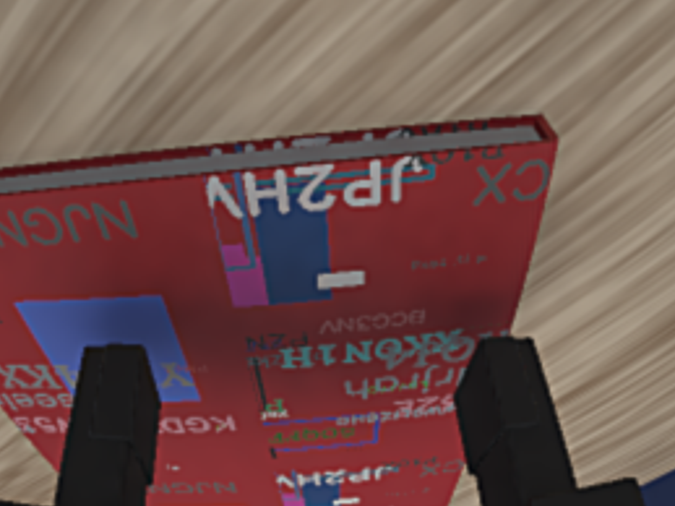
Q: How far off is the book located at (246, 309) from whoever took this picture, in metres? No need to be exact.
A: 0.13 m
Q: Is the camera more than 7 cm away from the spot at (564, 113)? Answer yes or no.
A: yes
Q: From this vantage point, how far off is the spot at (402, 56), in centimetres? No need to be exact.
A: 10 cm
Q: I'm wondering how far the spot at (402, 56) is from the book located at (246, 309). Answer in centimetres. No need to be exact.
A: 6 cm
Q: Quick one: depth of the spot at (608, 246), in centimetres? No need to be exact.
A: 14 cm
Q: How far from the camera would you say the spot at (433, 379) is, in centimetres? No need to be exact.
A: 16 cm
